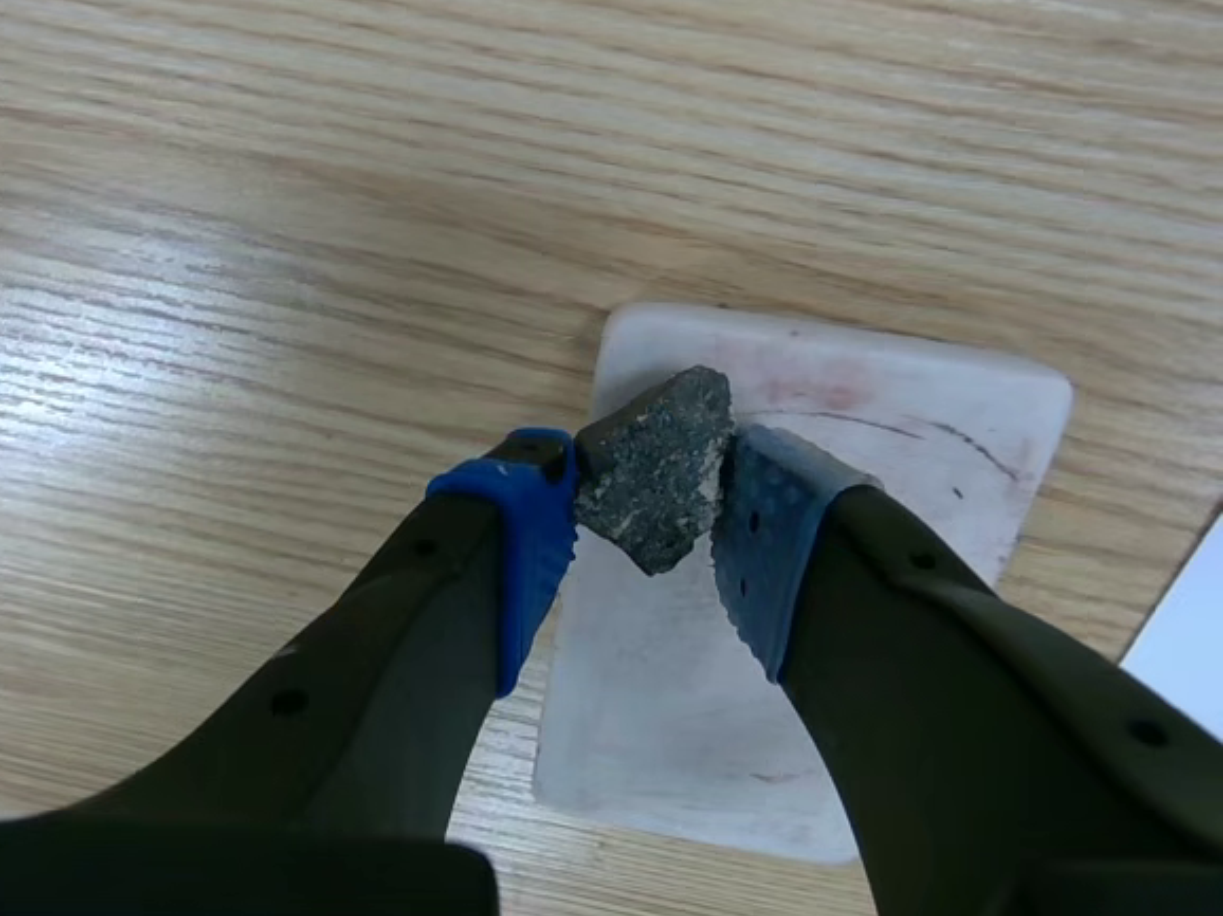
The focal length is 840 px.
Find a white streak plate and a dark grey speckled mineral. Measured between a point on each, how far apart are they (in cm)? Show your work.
White streak plate: at (885, 438), depth ≈ 11.9 cm
Dark grey speckled mineral: at (652, 470), depth ≈ 12.6 cm
Gap across the image ≈ 3.3 cm
Depth gap = 12.6 - 11.9 = 0.7 cm
Total distance = √(gap across the image² + depth gap²) = √(3.3² + 0.7²) = 3.4 cm
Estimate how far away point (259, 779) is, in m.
0.065
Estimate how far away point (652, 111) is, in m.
0.109
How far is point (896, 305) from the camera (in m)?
0.118
